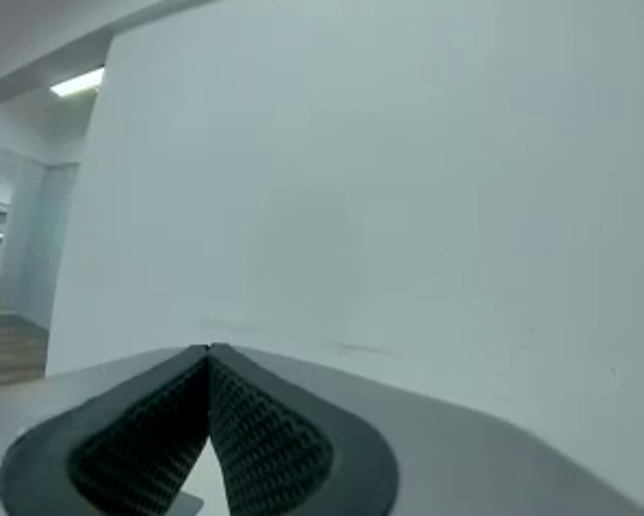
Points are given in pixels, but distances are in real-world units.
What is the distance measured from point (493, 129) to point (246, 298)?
67.4 centimetres

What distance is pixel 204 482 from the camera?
0.727 m

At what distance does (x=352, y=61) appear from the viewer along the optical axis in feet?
2.488

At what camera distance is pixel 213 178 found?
2.664 feet

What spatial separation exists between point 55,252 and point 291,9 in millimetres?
4118

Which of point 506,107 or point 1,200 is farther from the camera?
point 1,200

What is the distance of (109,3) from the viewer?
3.054 ft

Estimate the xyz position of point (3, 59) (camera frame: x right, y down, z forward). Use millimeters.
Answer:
(-1907, -1180, 1129)

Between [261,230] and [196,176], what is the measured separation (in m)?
0.250

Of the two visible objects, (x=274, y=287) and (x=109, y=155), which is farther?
(x=109, y=155)

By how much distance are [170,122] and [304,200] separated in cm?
50.0

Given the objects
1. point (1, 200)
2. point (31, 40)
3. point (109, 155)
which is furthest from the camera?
point (1, 200)

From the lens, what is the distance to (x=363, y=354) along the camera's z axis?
0.719 m

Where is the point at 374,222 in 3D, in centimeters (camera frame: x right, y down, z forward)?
(11.3, -7.5, 73.3)

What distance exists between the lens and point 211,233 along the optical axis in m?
0.803

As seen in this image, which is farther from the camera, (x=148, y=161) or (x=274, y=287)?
(x=148, y=161)

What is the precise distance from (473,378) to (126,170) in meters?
1.061

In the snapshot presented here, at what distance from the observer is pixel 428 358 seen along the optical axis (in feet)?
2.276

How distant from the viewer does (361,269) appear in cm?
73.2

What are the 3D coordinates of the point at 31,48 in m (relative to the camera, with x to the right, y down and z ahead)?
(-1.510, -1.100, 1.052)

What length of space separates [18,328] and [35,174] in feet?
7.037

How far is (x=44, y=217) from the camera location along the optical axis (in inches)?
130.73

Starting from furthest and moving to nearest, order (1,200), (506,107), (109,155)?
(1,200), (109,155), (506,107)
